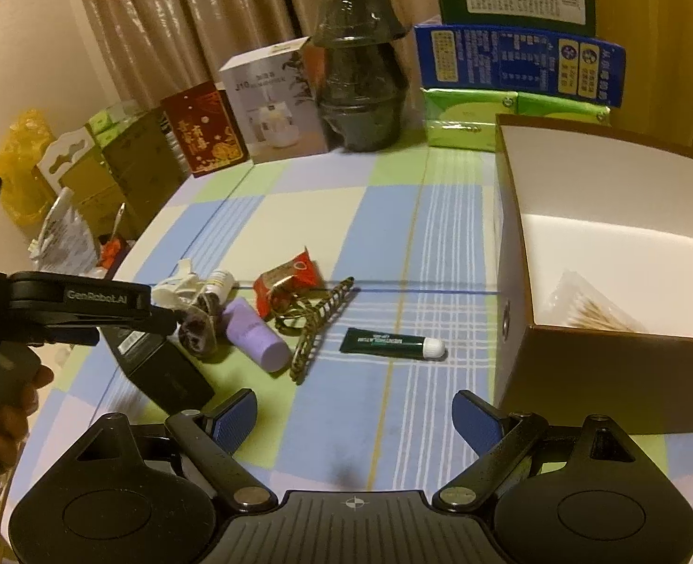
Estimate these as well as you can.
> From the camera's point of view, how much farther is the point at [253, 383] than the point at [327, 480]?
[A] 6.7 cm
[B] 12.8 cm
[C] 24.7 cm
A
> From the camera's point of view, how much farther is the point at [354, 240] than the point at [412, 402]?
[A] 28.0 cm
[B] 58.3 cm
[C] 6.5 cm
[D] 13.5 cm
D
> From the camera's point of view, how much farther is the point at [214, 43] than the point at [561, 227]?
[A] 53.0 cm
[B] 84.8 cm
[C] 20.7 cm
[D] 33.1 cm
B
